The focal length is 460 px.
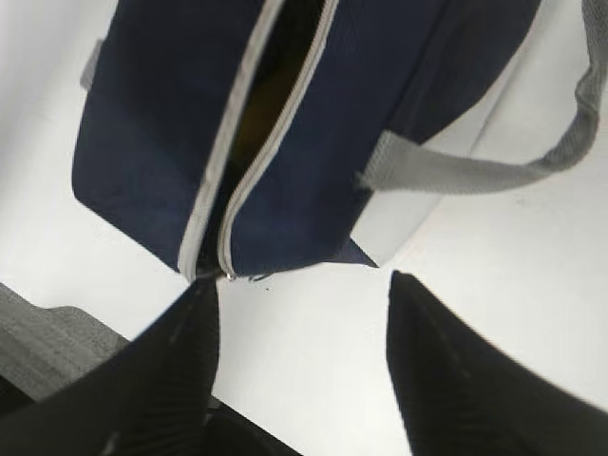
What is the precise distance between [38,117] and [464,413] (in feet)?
1.734

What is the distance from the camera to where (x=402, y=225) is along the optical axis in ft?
1.129

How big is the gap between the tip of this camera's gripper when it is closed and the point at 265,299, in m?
0.265

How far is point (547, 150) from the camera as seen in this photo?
31.2 centimetres

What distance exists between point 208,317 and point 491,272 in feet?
0.857

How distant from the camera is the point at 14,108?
500mm

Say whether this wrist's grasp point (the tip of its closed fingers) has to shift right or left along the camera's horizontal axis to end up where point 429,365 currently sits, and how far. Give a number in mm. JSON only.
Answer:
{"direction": "right", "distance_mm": 24}

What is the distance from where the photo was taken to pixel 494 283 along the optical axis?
31.9 centimetres

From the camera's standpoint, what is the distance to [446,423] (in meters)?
0.078

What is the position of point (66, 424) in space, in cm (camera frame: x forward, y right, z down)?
(6.2, -3.2, 2.8)

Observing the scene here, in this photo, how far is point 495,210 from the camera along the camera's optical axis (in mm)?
322

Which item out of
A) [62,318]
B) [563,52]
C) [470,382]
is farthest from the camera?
[62,318]

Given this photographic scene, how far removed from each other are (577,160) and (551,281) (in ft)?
0.264

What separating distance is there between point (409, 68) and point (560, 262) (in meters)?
0.230

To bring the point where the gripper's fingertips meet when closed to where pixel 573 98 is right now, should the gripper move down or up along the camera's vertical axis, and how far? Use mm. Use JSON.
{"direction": "up", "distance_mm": 99}

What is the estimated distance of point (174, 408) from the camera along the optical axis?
8.4cm

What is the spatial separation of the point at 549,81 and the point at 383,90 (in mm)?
230

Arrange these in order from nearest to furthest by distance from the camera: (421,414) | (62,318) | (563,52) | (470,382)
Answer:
(470,382)
(421,414)
(563,52)
(62,318)

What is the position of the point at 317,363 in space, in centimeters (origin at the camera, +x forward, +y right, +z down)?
(36.1, 0.9, 11.8)

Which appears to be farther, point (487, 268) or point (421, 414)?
point (487, 268)

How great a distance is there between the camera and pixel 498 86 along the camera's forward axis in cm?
32.5

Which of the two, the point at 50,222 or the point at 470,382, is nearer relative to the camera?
the point at 470,382

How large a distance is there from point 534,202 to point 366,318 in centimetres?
14.2

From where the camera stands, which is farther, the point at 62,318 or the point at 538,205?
the point at 62,318

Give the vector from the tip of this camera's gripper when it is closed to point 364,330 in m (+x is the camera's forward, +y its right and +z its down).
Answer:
(0.228, 0.045, 0.064)

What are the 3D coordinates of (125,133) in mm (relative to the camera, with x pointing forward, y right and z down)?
(172, -66, -28)

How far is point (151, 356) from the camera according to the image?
0.081 m
